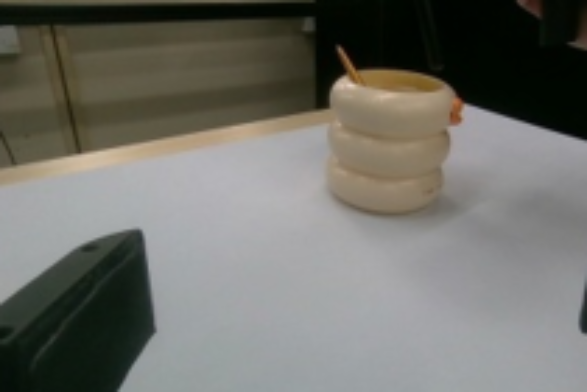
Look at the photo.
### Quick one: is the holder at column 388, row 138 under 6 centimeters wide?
No

